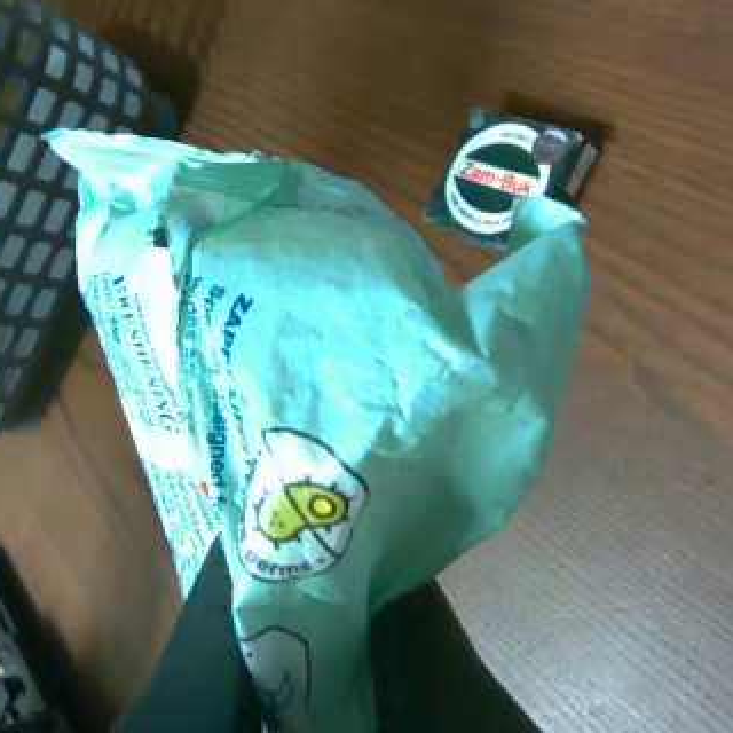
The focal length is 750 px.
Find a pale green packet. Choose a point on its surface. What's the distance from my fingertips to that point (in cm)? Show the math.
Where the fingertips would meet: pixel (289, 590), depth: about 9.5 cm
Pale green packet: pixel (347, 388), depth: about 6.8 cm
Ahead = object depth - fingertip depth = 6.8 - 9.5 = -2.7 cm
Right of the fingertips: about 0.5 cm
Down from the fingertips: about -2.8 cm
Distance = sqrt(ahead^2 + right^2 + down^2) = sqrt((-2.7)^2 + 0.5^2 + (-2.8)^2) = 3.9 cm
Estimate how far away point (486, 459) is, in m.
0.074
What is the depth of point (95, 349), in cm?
61.7
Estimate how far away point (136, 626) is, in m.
0.513
